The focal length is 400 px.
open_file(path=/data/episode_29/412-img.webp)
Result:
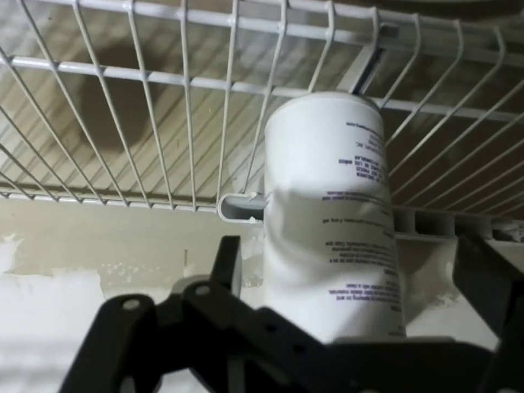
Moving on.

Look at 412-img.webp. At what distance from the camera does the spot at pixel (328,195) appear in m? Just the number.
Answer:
0.218
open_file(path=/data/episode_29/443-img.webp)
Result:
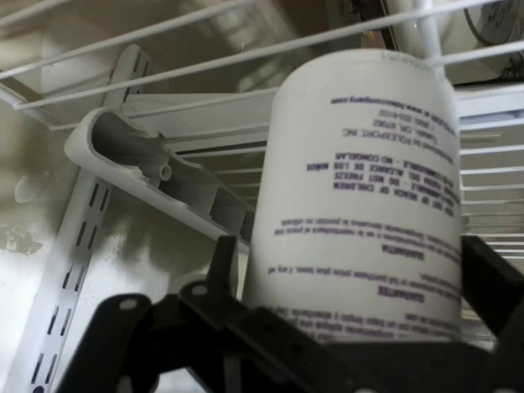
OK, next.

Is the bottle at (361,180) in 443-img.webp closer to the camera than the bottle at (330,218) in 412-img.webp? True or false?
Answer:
true
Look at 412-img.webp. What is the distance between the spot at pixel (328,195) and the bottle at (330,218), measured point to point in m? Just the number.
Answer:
0.013
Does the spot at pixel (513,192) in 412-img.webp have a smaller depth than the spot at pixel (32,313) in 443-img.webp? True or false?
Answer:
false
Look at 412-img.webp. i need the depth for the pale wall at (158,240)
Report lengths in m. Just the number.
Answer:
0.482
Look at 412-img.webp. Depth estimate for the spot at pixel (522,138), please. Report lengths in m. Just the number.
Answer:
0.299
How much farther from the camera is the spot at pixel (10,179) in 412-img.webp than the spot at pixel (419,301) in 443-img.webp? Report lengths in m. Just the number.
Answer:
0.295
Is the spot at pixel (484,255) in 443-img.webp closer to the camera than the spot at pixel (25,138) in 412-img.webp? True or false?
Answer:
true
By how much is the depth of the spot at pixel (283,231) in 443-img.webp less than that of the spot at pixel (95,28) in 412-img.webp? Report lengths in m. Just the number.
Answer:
0.085
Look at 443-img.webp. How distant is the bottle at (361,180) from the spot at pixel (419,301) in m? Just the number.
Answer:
0.040
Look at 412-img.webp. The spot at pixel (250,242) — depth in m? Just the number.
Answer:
0.493
